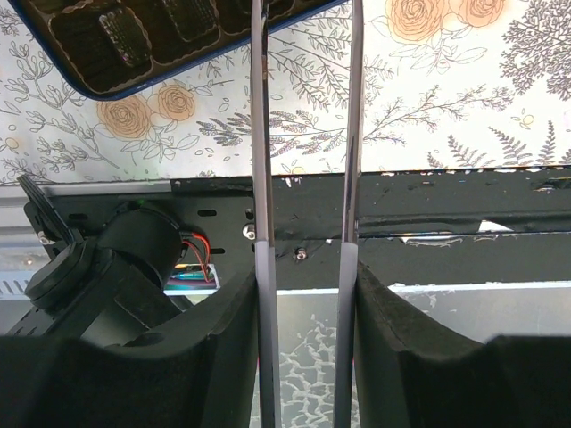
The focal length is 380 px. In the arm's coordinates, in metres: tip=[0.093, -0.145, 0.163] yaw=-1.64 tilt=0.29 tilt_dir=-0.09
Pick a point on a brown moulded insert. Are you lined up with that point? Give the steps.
Brown moulded insert: at (97, 31)
Where the gripper would land: (309, 124)
Error right in the image ≈ -0.129 m
Error up in the image ≈ 0.065 m
Image right, in the arm's axes = (cos(yaw), sin(yaw)) = (cos(-1.64), sin(-1.64)) = (-0.069, -0.998)
Image up, in the arm's axes = (-sin(yaw), cos(yaw)) = (0.998, -0.069)
Move = error right * image right + error up * image up = -0.129 * (-0.069, -0.998) + 0.065 * (0.998, -0.069) = (0.074, 0.124) m
Goal = tip + move = (0.093, -0.145) + (0.074, 0.124) = (0.167, -0.021) m
Length of the move = sqrt(0.074^2 + 0.124^2) = 0.144 m
Lined up (within 0.02 m)? 0.144 >= 0.02, so no
